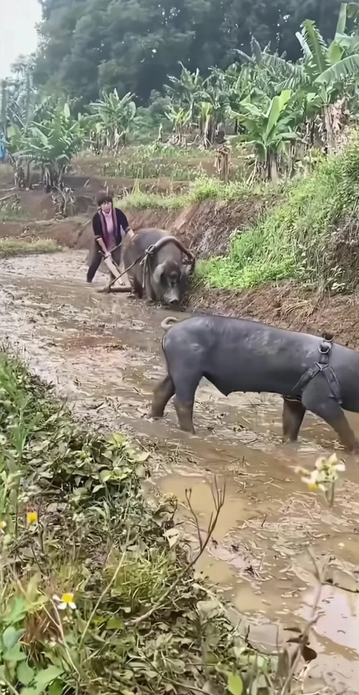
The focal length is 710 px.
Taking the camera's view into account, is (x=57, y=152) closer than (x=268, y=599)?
No

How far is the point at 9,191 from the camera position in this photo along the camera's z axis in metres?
7.70

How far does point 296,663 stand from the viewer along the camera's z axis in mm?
1223

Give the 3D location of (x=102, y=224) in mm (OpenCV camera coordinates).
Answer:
(-684, -1101, 6328)

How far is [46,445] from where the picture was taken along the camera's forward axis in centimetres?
231

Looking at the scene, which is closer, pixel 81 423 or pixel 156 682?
pixel 156 682

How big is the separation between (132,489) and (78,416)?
3.54ft

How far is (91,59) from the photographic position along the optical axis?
6.91 meters

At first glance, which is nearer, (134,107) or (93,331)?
(93,331)

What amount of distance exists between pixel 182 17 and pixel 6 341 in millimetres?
3762

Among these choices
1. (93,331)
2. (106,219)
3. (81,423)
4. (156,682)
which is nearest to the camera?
(156,682)

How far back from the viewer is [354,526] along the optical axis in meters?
2.32

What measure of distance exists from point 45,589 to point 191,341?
174 centimetres

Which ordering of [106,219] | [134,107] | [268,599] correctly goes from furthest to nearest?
[134,107] → [106,219] → [268,599]

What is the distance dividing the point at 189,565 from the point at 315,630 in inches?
15.5

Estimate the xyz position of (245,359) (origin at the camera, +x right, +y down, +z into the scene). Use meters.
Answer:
(0.28, 0.05, 3.06)

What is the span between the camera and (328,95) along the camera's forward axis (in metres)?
6.84

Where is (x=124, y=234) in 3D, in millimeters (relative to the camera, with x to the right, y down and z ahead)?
(-477, -988, 6203)

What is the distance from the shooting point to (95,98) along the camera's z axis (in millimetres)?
7590

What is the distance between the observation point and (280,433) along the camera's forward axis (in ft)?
10.4

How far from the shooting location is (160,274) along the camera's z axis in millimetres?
5422

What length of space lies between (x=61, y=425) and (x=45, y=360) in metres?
1.61

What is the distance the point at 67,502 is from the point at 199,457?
903mm
